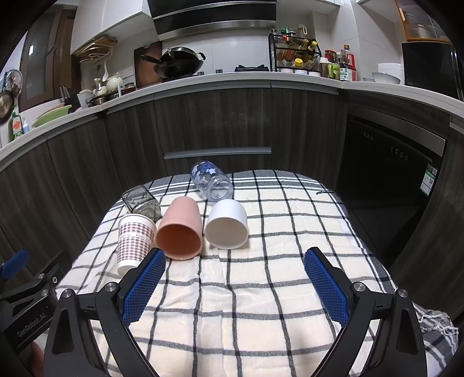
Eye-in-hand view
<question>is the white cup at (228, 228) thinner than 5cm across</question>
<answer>No.</answer>
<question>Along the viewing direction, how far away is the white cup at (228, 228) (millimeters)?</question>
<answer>About 265mm.</answer>
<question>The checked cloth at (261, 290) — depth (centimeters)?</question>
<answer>About 22cm.</answer>
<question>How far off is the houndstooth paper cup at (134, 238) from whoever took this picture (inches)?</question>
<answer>About 9in.</answer>
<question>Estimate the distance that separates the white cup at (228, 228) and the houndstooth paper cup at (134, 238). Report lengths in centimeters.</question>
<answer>About 14cm.</answer>
